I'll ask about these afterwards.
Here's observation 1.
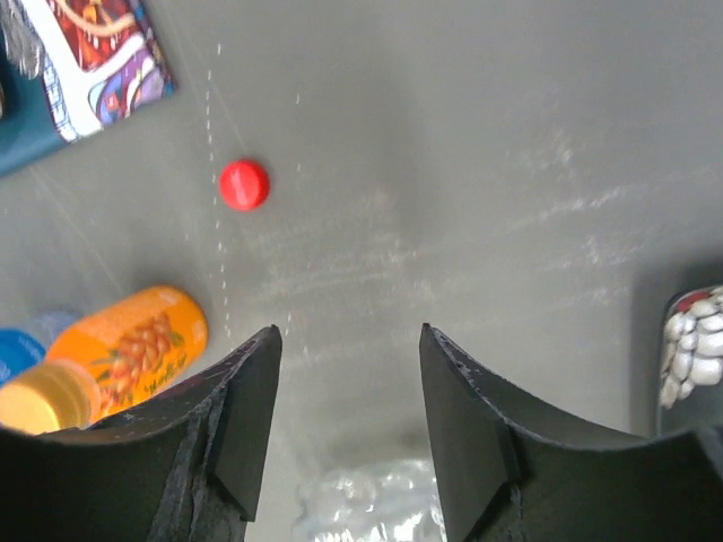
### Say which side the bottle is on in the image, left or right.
Left

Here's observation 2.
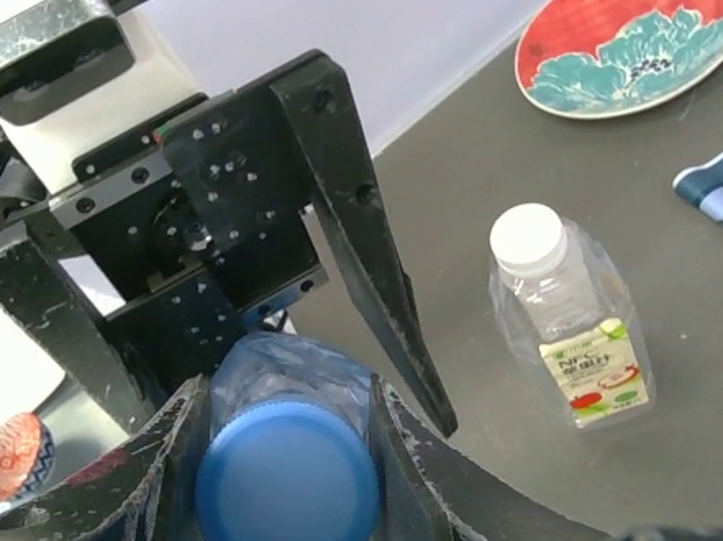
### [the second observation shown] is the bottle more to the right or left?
Right

